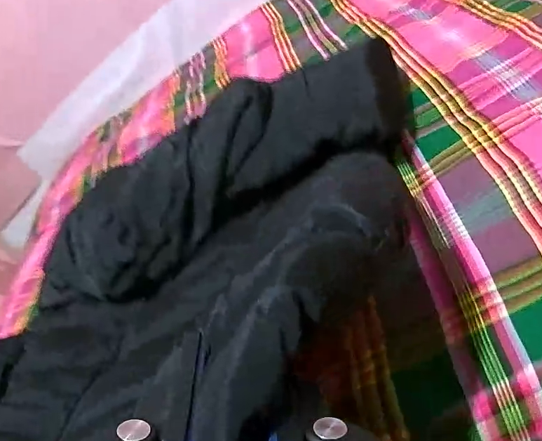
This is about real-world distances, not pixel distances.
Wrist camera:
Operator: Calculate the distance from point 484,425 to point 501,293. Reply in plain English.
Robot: The vector from point 484,425 to point 501,293 has a length of 7.6 cm.
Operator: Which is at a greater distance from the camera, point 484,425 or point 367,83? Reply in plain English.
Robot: When point 484,425 and point 367,83 are compared by camera distance, the farther is point 367,83.
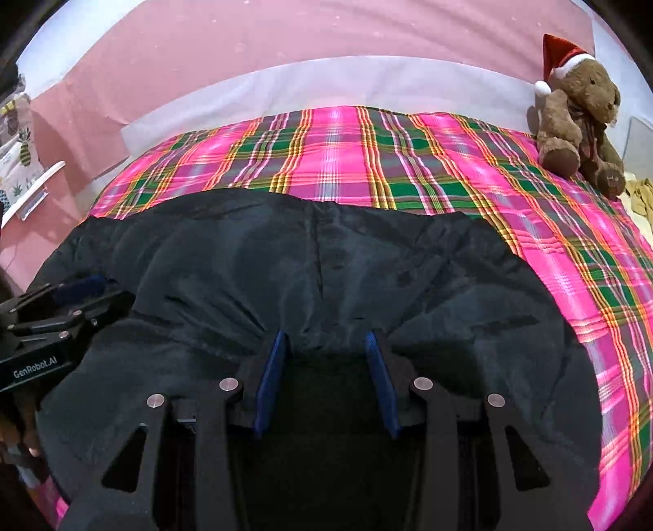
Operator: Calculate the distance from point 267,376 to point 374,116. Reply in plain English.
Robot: The vector from point 267,376 to point 374,116 has a length of 63.7 cm.
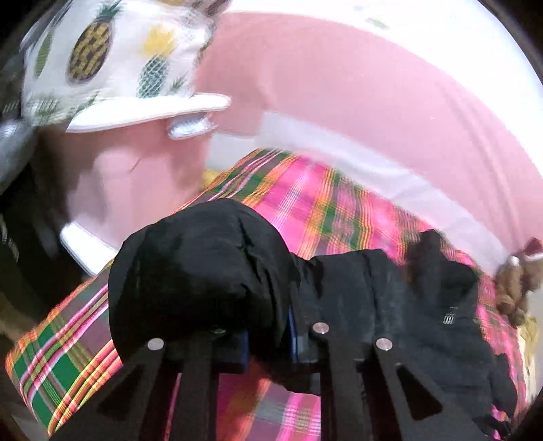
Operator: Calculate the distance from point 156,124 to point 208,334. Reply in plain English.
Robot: The vector from point 156,124 to point 208,334 has a length of 34.7 cm.
